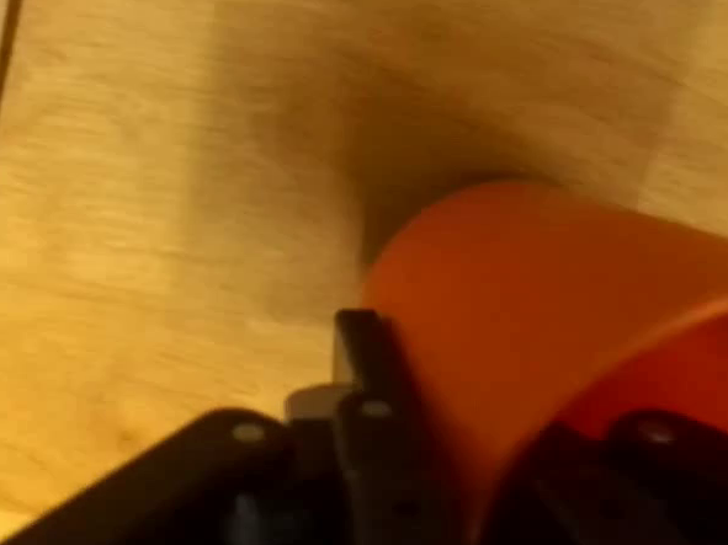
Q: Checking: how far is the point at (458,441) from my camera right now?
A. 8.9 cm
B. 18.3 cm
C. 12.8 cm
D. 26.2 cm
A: C
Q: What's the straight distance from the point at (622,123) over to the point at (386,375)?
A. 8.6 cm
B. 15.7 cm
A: A
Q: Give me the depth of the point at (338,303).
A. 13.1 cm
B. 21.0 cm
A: B
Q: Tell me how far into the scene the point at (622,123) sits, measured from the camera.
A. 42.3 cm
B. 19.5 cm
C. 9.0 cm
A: B
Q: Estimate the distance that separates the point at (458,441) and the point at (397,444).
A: 1.3 cm
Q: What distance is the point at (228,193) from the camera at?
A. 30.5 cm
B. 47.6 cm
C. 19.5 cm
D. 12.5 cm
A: C
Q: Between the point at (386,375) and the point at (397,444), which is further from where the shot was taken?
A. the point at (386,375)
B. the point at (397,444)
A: A
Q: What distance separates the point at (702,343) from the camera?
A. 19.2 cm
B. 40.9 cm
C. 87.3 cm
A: A
